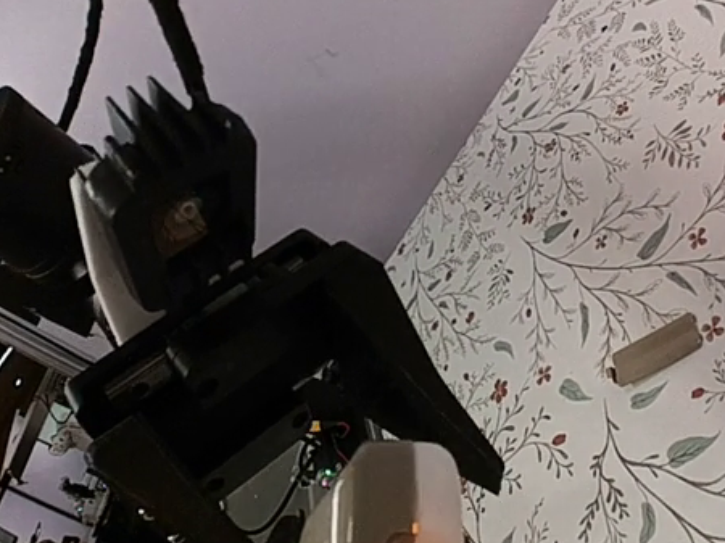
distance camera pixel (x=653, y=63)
39.1 centimeters
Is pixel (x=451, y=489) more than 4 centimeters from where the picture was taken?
Yes
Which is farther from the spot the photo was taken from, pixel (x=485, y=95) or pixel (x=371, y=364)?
Pixel (x=485, y=95)
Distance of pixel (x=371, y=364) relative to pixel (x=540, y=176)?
37.5 centimeters
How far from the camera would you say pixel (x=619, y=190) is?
37.4 centimeters
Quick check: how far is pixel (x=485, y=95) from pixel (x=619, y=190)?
38.1 centimeters
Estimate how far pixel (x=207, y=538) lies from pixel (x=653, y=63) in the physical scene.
45.5 centimeters
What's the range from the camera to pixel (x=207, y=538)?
12.2 centimeters
